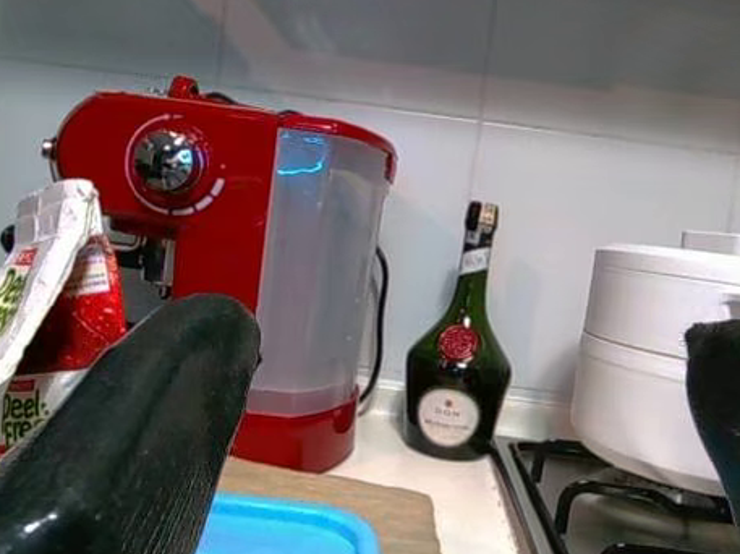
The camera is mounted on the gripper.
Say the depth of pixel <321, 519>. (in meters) 0.290
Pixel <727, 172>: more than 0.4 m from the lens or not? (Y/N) Y
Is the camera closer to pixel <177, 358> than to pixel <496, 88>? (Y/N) Y
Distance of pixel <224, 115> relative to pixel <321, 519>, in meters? 0.300
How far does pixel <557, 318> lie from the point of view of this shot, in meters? 0.679
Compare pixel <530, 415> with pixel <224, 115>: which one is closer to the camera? pixel <224, 115>
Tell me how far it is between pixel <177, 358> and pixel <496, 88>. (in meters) 0.649
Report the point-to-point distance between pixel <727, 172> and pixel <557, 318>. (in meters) 0.238
